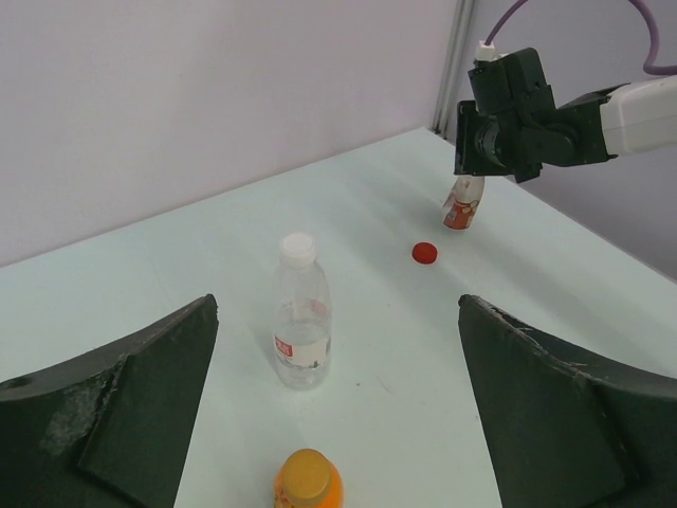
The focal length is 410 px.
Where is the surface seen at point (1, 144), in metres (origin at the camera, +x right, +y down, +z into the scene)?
(-0.445, -0.147, 0.534)

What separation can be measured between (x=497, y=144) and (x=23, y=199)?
64.5 centimetres

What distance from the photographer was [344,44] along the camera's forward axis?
0.74 m

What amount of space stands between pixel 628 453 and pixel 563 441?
0.062ft

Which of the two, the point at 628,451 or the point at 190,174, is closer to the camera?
the point at 628,451

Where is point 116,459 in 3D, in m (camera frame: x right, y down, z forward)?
(-0.046, 0.042, 0.084)

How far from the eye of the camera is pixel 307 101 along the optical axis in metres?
0.77

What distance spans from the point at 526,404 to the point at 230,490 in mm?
423

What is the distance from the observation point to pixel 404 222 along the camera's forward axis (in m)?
0.73

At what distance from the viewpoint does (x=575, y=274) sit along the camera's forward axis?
0.66 m

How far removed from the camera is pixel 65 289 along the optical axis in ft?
1.98

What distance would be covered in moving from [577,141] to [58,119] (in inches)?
24.96

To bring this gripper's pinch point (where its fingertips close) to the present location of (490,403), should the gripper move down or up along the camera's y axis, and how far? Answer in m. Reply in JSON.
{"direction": "down", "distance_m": 0.025}

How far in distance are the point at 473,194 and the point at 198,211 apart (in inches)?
18.48

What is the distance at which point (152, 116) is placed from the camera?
0.62 metres

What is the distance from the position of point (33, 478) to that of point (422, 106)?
1.00 m

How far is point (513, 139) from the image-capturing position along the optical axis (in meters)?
0.45

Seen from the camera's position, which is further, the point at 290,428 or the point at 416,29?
the point at 416,29

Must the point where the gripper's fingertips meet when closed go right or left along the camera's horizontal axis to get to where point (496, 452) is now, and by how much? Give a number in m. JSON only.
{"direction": "right", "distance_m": 0.045}

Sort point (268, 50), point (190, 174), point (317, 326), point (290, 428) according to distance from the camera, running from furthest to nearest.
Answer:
point (190, 174) > point (268, 50) > point (290, 428) > point (317, 326)

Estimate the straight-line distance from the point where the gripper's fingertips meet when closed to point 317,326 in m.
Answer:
0.28

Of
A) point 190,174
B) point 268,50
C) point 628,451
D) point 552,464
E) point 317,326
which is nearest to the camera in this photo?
point 628,451

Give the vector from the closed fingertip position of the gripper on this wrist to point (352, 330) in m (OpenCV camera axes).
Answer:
(0.016, 0.084, 0.421)

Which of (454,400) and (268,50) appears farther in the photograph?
(268,50)

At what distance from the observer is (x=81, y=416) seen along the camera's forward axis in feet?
0.24

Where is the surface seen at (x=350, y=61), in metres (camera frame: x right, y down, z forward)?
(0.016, -0.364, 0.767)

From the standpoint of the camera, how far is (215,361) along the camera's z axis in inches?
20.89
